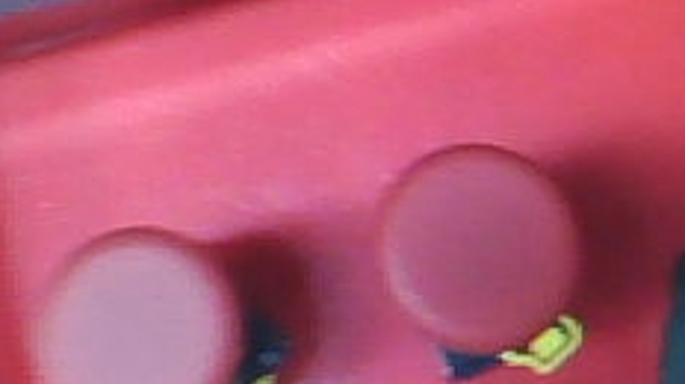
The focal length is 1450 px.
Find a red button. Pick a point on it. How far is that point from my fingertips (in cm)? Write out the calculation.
Where the fingertips would meet: at (355, 377), depth ≈ 11.7 cm
Red button: at (482, 249), depth ≈ 26.9 cm
Forward = object depth - fingertip depth = 26.9 - 11.7 = 15.2 cm
Right of the fingertips ≈ 2.7 cm
Down from the fingertips ≈ 1.8 cm
Straight-line distance = √(forward² + right² + down²) = √(15.2² + 2.7² + 1.8²) = 15.5 cm
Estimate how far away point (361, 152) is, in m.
0.349
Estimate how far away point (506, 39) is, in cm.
35.4
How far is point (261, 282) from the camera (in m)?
0.342
